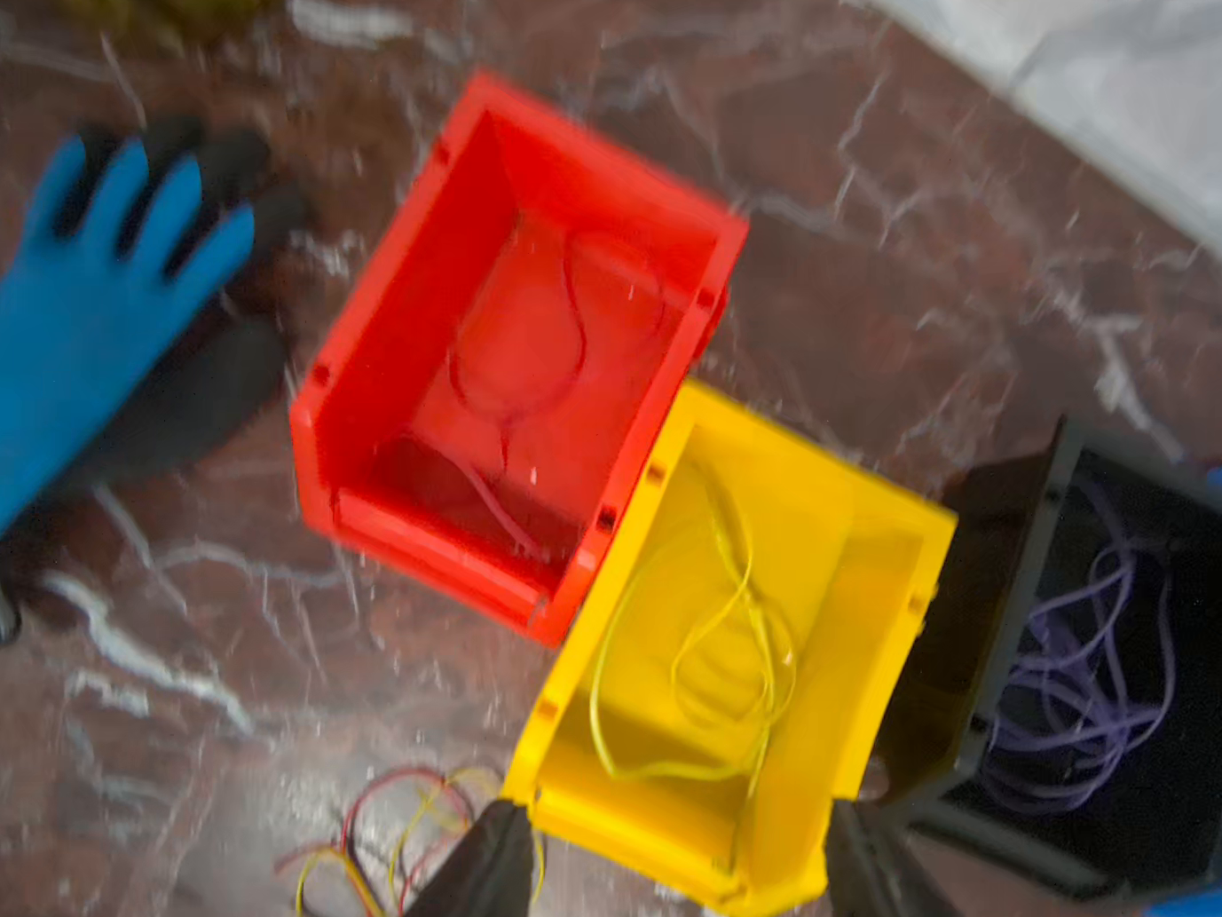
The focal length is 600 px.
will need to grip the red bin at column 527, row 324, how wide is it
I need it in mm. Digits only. 120
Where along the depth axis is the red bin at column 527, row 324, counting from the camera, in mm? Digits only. 300
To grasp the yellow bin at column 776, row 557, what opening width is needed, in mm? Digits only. 119
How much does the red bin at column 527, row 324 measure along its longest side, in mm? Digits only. 184
